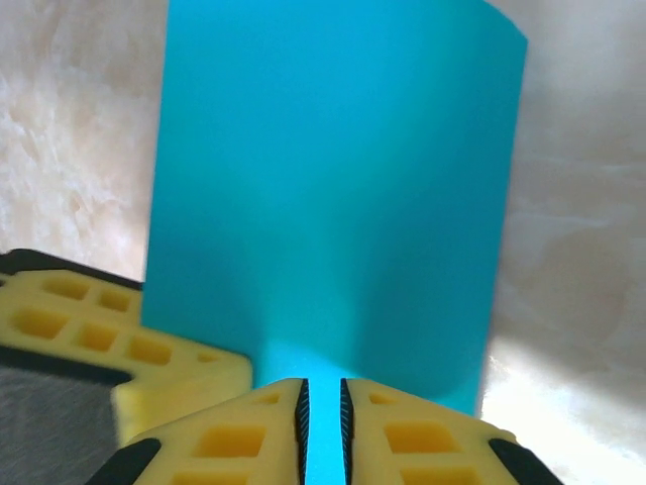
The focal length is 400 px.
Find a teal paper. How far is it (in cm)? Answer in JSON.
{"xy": [337, 131], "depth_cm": 9.3}
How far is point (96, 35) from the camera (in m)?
0.196
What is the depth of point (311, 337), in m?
0.103
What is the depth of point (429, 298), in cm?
10.1
